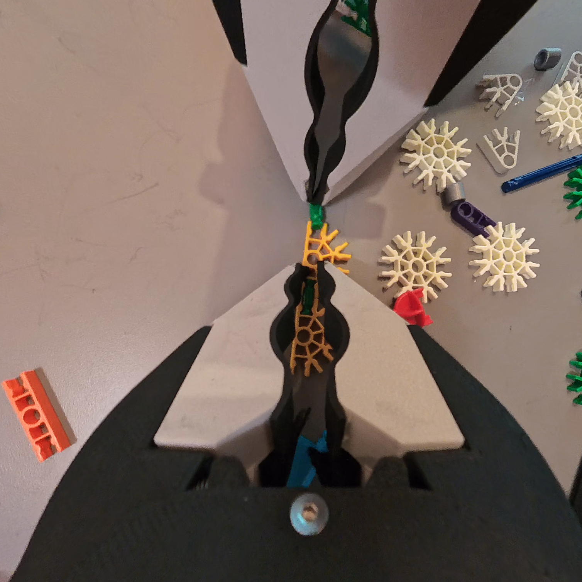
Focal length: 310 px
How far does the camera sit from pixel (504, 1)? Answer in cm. It's roughly 7.3 cm from the lens.
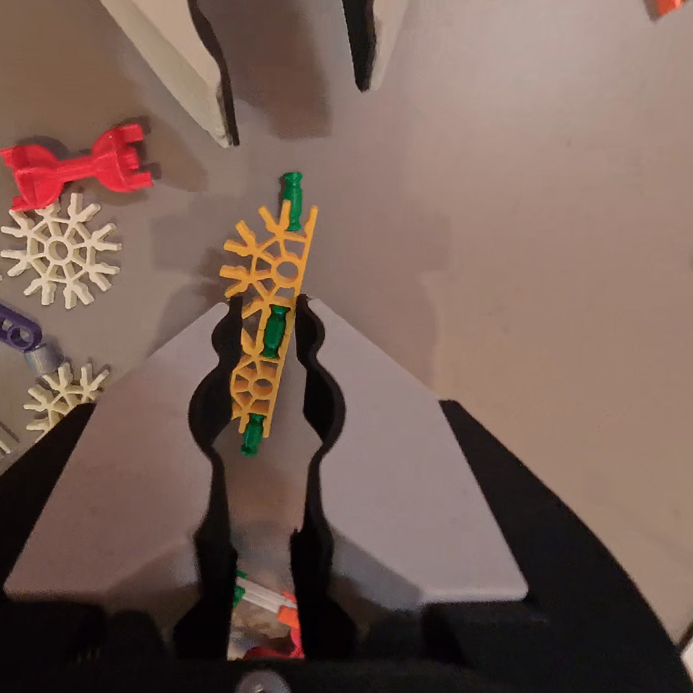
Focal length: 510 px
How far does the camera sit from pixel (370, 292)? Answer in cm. It's roughly 17.7 cm from the lens.
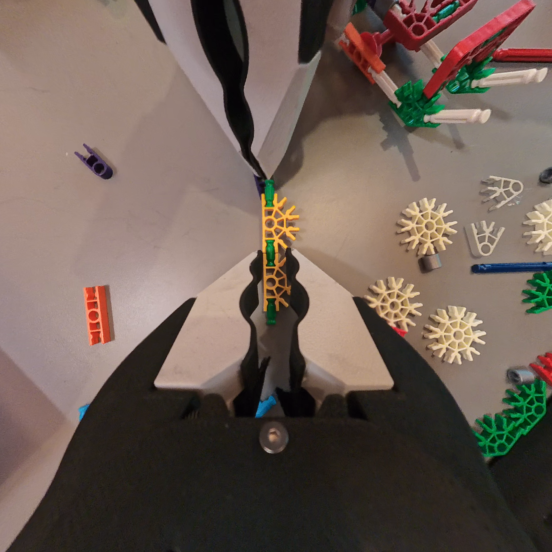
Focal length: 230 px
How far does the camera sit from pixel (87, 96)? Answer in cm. It's roughly 15.8 cm from the lens.
